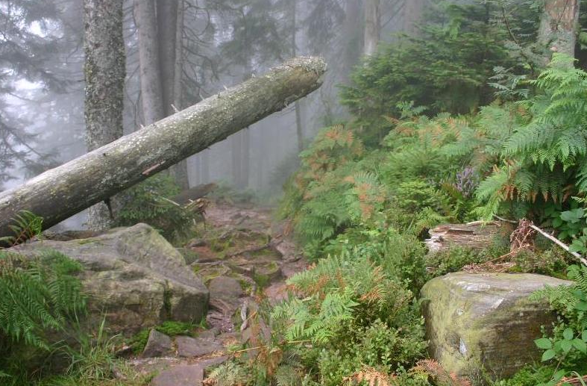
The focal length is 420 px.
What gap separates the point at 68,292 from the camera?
4.15m

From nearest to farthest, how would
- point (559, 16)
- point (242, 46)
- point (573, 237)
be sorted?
point (573, 237)
point (559, 16)
point (242, 46)

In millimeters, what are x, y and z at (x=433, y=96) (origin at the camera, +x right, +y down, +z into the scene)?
(2824, -1942, 8424)

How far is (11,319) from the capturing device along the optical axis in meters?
3.52

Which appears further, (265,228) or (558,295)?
(265,228)

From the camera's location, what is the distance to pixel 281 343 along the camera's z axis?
369 centimetres

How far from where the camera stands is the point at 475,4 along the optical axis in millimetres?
8478

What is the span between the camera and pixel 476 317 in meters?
3.02

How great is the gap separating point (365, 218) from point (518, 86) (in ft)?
13.8

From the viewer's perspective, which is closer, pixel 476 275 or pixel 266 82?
pixel 476 275

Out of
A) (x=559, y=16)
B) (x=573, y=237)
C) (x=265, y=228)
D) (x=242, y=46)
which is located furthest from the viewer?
(x=242, y=46)

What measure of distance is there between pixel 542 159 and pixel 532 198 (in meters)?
0.47

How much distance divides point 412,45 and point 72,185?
7.01m

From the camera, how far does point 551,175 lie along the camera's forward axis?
147 inches

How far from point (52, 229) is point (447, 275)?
20.4 metres

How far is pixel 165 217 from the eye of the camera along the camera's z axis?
773 cm

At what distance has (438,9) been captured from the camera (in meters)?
10.9

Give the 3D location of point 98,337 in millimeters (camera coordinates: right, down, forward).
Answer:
(-1938, 1430, 4161)

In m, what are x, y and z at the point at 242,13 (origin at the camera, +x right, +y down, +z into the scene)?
(-1.88, -6.66, 15.29)

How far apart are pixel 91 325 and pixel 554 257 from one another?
442 cm

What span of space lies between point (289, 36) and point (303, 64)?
13.4m

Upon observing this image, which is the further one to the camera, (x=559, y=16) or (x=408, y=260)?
(x=559, y=16)

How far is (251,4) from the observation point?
700 inches
